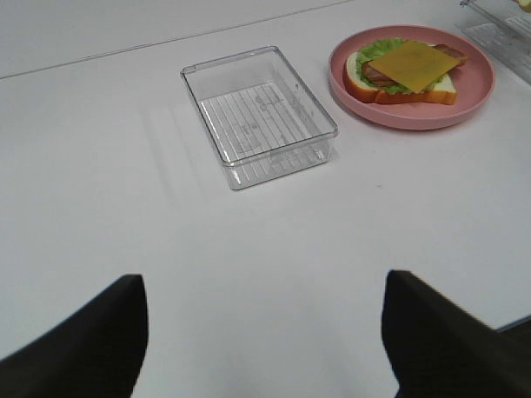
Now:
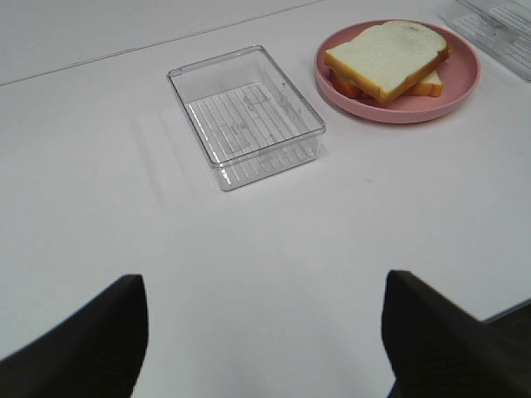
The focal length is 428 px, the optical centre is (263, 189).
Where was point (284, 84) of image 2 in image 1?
[297, 86]
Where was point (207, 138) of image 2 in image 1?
[218, 137]
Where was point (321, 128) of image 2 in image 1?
[334, 131]
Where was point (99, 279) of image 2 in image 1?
[107, 272]
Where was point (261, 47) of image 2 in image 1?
[275, 47]
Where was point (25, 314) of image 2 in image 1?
[33, 303]
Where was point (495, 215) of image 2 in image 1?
[505, 226]
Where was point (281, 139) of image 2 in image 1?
[292, 141]
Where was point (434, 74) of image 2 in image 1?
[448, 81]
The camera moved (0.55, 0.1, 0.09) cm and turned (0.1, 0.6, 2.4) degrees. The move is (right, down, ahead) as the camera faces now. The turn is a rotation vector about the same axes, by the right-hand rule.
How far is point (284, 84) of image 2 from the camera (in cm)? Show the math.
In image 1: (297, 86)
Lens distortion: small
With the camera's turn undone = (297, 86) rotated by (-0.1, -0.6, -2.4) degrees = (288, 86)
Parallax in x = 288 - 284 = 4 px, too small to triangulate
Depth by eye: about 53.0 cm
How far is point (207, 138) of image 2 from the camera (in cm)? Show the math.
In image 1: (218, 137)
Lens distortion: small
With the camera's turn undone = (218, 137) rotated by (-0.1, -0.6, -2.4) degrees = (211, 140)
Parallax in x = 211 - 207 = 4 px, too small to triangulate
Depth by eye: about 53.4 cm
